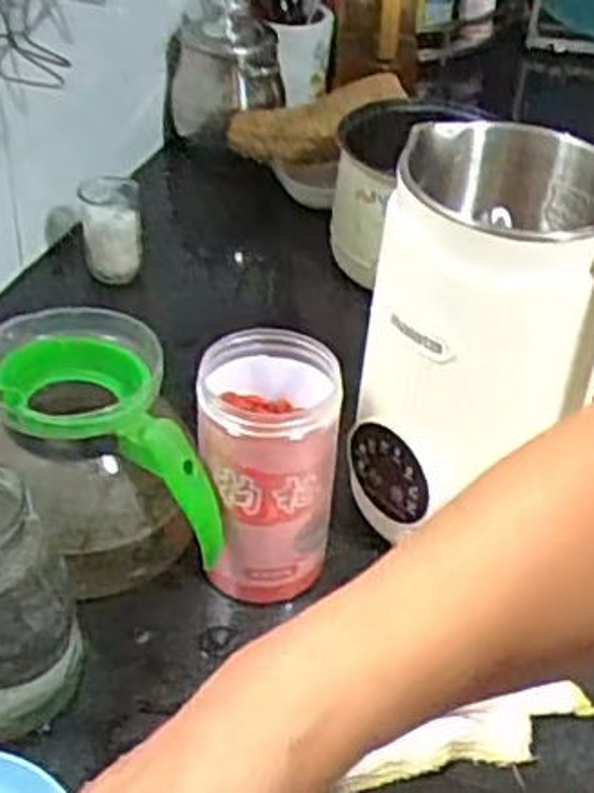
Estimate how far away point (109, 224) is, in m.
0.856
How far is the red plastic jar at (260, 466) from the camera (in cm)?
61.9
